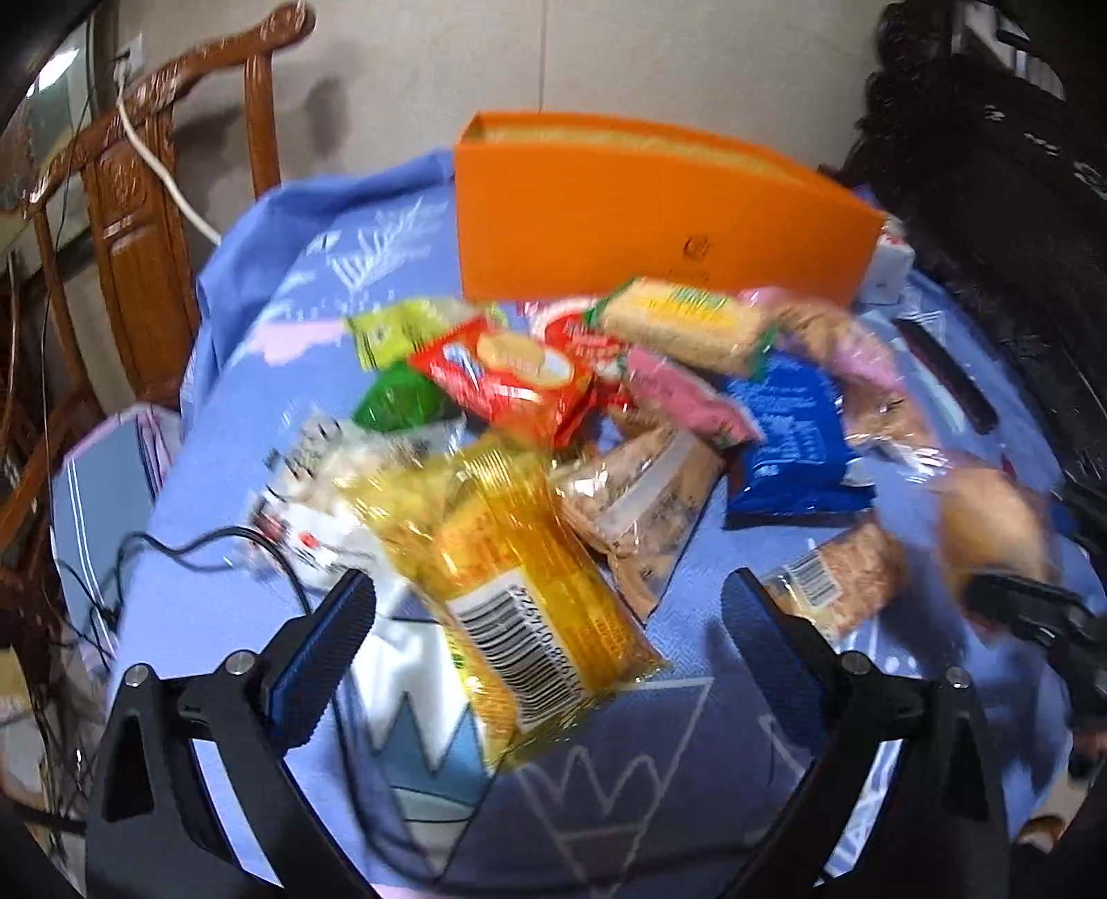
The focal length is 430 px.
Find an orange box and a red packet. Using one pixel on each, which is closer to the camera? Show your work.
Orange box: pixel (571, 204), depth: about 22.7 cm
Red packet: pixel (528, 388), depth: about 17.6 cm
Comparison: 17.6 < 22.7
Closer to the camera: red packet
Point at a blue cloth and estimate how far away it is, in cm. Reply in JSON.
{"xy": [655, 800], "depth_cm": 11.1}
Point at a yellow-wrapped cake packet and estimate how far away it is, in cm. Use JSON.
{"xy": [544, 641], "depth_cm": 11.1}
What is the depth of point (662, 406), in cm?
17.5
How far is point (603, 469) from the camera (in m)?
0.154
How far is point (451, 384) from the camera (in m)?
0.178
